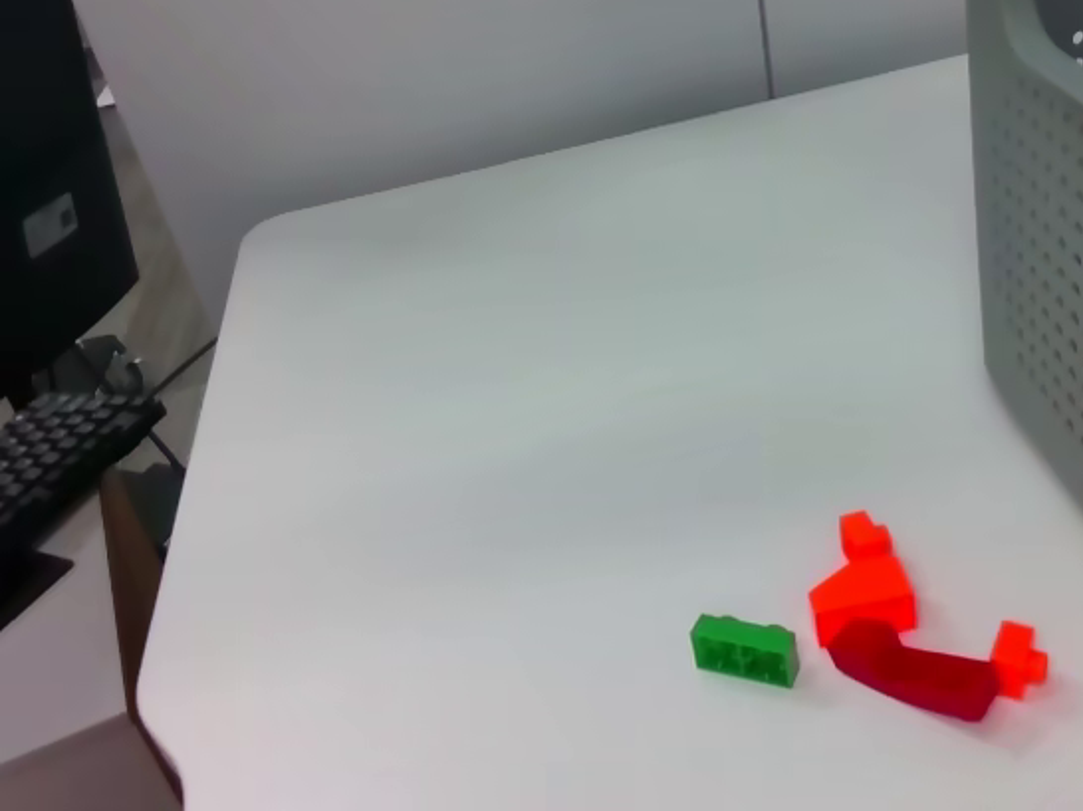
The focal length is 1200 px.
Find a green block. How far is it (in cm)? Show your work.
Location: (728, 647)
Edge pixels: (690, 637), (799, 660)
Apparent span = √((799 - 690)² + (660 - 637)²) = 111 px
Physical span ≈ 3.4 cm
Distance from the camera = focal length · physical span / apparent span = 1200 · 3.4 / 111 = 36.8 cm
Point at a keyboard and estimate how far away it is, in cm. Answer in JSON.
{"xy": [60, 445], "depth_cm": 89.4}
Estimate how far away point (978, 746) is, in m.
0.34
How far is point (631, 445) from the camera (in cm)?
48.3
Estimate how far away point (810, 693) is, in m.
0.37
